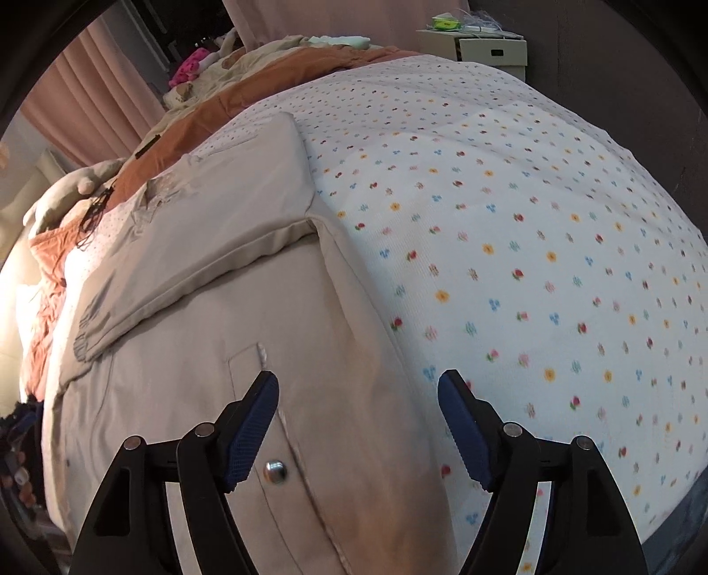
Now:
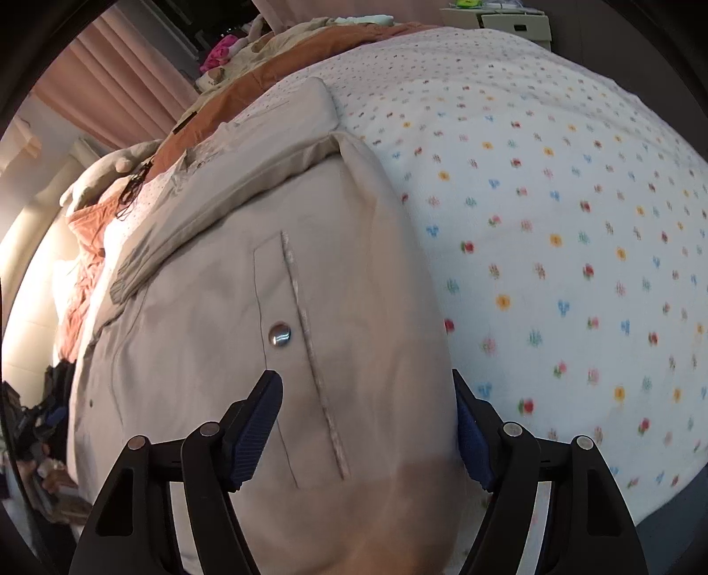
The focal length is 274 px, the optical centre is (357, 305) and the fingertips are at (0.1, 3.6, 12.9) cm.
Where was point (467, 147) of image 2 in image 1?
[467, 254]
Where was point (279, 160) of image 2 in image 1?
[248, 242]
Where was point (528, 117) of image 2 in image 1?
[532, 206]
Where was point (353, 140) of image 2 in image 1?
[333, 231]
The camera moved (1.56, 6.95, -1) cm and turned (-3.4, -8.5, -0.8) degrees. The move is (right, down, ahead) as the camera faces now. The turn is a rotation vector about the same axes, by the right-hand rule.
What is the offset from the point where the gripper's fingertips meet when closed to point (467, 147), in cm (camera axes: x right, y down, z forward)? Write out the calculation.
Match in image 1: (467, 254)
Lens distortion: too large to triangulate
Depth ≈ 15.8 cm
Right of the camera ≈ 7.8 cm
Down from the camera ≈ -11.1 cm
From the fingertips = (right, down, depth) − fingertips = (7.8, -11.1, 15.8) − (0.1, 3.6, 12.9) = (7.7, -14.7, 2.9) cm
Between the fingers? no
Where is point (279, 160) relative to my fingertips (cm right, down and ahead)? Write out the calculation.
Match in image 1: (248, 242)
Lens distortion: too large to triangulate
Depth ≈ 22.1 cm
Right of the camera ≈ -7.2 cm
Down from the camera ≈ -13.4 cm
From the fingertips = (right, down, depth) − fingertips = (-7.2, -13.4, 22.1) − (0.1, 3.6, 12.9) = (-7.3, -17.0, 9.2) cm
Between the fingers? no
